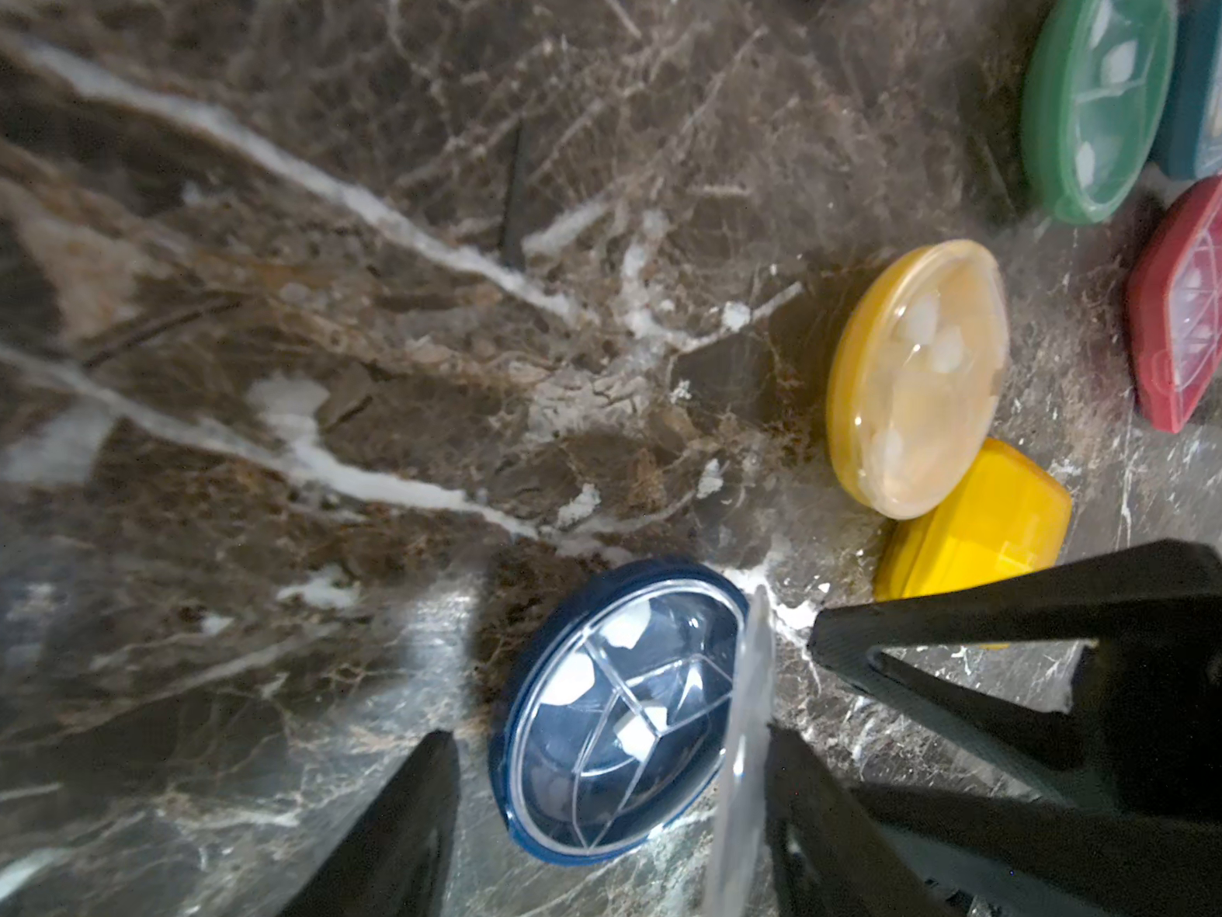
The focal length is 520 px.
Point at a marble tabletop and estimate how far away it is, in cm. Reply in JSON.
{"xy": [273, 321], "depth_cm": 8.3}
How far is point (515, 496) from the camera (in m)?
0.112
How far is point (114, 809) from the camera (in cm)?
8.9
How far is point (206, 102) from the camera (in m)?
0.073
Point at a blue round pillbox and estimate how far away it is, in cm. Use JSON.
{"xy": [619, 710], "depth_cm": 13.3}
